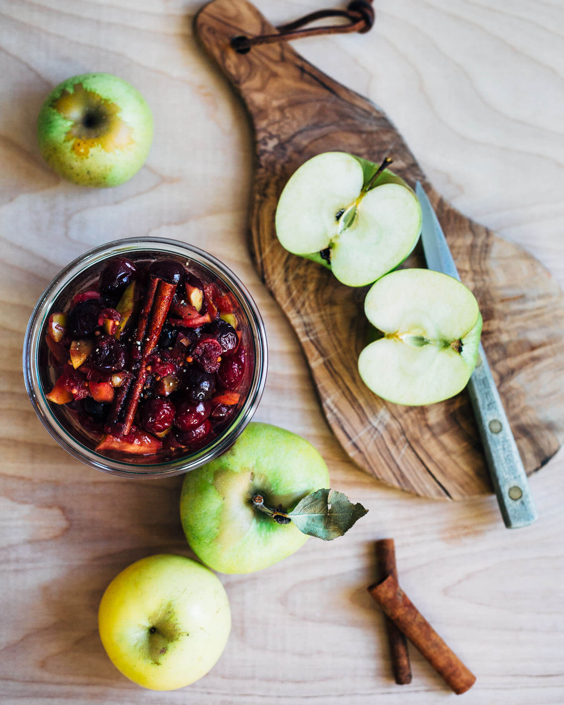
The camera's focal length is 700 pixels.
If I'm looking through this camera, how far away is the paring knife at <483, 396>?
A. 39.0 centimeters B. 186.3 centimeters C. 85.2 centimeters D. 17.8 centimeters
A
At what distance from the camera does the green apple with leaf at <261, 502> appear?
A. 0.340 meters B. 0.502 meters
A
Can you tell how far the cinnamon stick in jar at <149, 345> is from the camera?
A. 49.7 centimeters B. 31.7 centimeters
B
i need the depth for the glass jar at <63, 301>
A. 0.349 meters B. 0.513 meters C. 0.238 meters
A
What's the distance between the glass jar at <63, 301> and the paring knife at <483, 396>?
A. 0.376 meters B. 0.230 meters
B
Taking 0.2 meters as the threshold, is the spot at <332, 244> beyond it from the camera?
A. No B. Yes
B
